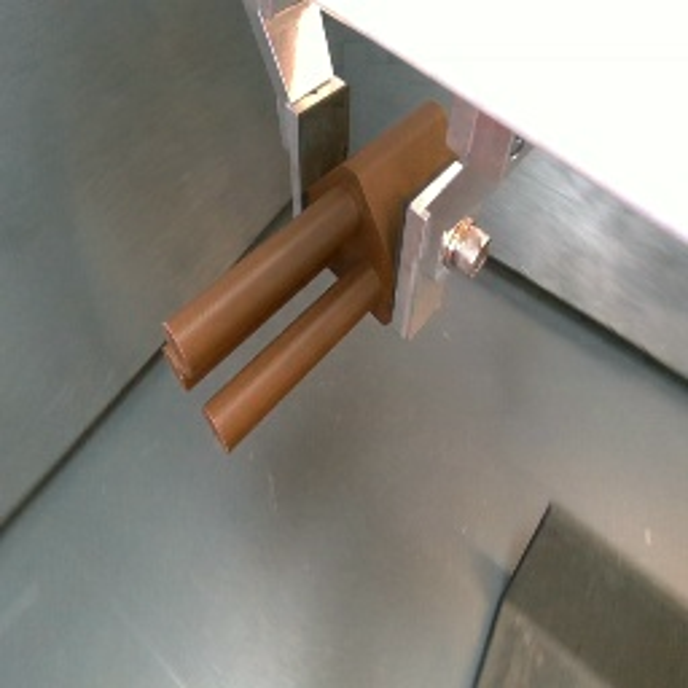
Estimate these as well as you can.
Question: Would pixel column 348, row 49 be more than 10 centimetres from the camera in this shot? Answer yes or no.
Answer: yes

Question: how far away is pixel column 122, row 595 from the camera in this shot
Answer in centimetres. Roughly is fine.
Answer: roughly 19 centimetres

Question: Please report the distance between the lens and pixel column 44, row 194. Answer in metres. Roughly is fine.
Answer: roughly 0.21 metres

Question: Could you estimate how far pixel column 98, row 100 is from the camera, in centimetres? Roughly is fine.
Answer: roughly 22 centimetres

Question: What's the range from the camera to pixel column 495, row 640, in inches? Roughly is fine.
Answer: roughly 7 inches

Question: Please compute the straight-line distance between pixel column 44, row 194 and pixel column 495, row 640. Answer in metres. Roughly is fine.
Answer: roughly 0.27 metres

